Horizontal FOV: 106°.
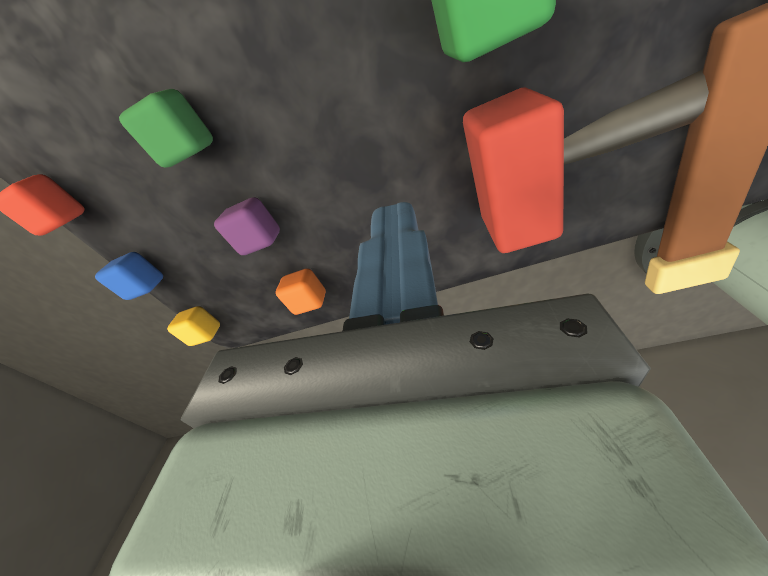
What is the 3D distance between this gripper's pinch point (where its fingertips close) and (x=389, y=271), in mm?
54

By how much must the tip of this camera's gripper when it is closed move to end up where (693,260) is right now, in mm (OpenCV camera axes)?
(363, -2, 195)

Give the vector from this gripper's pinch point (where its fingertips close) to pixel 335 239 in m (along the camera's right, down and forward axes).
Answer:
(-0.069, -0.031, 0.217)

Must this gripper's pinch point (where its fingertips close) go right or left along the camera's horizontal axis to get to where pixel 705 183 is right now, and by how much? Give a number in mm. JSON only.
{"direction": "right", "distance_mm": 316}

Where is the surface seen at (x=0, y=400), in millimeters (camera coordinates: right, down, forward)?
(-2127, 624, 1598)

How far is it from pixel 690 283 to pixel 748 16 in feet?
0.901

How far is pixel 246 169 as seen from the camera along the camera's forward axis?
31.1 centimetres

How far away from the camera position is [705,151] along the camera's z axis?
0.270 metres

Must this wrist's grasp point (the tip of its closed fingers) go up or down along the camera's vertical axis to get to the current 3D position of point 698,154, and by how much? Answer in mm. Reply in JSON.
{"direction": "up", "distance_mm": 96}

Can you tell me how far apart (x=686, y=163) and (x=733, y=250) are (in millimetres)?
141

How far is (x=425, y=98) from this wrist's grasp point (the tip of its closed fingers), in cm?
18.6

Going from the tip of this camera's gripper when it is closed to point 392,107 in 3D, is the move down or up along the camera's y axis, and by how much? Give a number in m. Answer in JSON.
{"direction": "up", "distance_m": 0.138}

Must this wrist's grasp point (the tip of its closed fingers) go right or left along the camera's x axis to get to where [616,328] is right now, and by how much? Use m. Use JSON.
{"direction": "right", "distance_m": 0.037}

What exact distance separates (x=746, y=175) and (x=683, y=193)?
0.048 metres

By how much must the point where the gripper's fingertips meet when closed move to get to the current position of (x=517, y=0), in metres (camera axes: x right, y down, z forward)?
(0.069, -0.134, 0.015)

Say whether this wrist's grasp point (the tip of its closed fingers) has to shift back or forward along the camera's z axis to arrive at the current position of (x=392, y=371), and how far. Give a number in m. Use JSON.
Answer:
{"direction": "back", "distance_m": 0.090}

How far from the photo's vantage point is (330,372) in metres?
0.064

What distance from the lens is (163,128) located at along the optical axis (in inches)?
9.82

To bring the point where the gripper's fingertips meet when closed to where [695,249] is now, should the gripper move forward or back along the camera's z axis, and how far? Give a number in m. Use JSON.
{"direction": "forward", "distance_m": 0.191}

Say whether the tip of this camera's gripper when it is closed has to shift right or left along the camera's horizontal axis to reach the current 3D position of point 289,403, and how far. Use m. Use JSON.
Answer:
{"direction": "left", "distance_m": 0.027}
